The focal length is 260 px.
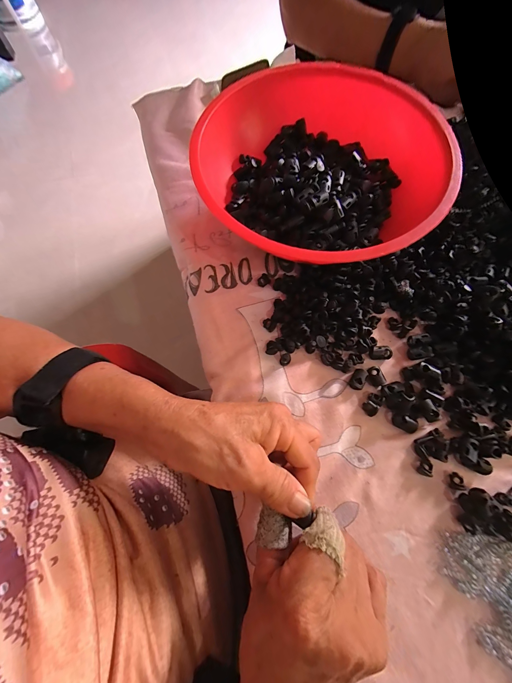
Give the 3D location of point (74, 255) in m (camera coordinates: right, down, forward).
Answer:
(-0.564, -0.267, 0.798)

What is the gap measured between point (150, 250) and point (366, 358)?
0.753 metres

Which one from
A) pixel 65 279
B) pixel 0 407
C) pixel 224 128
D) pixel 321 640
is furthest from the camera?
pixel 65 279

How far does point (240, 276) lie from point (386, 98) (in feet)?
0.833

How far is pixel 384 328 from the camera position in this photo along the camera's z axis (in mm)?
281

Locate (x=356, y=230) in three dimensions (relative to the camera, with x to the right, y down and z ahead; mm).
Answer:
(99, -109, 252)

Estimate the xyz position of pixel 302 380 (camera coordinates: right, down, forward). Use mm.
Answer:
(47, 39, 258)

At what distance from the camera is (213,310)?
278mm

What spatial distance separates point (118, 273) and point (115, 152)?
0.446 metres

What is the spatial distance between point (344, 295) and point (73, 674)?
322 mm

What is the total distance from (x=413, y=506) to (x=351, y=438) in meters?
0.073

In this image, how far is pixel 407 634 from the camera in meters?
0.196

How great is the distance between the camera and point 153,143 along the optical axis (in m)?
0.349

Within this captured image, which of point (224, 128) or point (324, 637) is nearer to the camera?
point (324, 637)

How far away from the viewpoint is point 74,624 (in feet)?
0.451

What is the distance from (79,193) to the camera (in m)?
0.817

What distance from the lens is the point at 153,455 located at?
0.861 ft

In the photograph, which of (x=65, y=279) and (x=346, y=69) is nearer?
(x=346, y=69)

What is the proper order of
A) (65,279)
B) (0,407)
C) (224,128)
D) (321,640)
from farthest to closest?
1. (65,279)
2. (224,128)
3. (0,407)
4. (321,640)

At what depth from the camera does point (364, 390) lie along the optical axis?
0.843 ft

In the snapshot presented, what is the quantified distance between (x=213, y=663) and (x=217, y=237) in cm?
39.0

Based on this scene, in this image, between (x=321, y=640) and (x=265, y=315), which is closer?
(x=321, y=640)

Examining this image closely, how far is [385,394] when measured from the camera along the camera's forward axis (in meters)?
0.252
